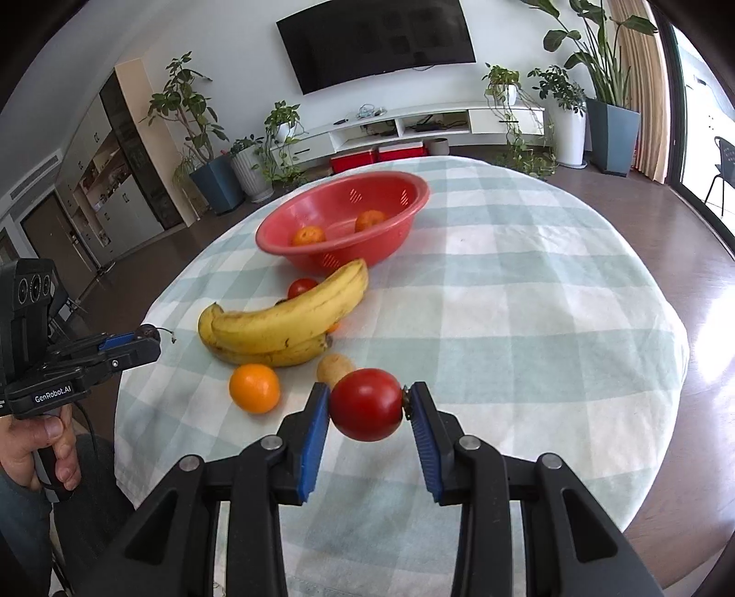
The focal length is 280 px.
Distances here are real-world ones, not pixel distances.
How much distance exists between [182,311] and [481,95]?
2.257m

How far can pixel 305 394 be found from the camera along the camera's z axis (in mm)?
197

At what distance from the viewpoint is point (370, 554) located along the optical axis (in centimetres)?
11.0

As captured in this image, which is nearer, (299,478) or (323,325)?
(299,478)

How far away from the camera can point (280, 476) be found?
0.215ft

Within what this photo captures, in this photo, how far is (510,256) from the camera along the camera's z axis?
0.239m

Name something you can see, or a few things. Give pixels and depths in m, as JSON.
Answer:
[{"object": "red tomato", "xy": [366, 404], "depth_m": 0.104}]

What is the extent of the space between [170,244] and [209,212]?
549mm

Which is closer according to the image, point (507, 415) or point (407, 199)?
point (507, 415)

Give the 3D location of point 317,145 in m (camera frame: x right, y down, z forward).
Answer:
(-0.376, -1.273, 1.761)

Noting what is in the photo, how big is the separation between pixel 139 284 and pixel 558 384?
2.903 metres

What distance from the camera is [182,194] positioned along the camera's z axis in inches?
90.13

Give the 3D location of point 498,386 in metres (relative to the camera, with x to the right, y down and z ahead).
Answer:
(0.082, 0.043, 0.161)

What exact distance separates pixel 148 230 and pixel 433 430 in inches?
156.55

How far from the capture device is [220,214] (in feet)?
7.595

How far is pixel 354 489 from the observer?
141 millimetres

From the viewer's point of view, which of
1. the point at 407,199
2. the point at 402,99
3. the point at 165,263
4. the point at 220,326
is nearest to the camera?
the point at 220,326

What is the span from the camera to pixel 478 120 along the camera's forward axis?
1370 millimetres
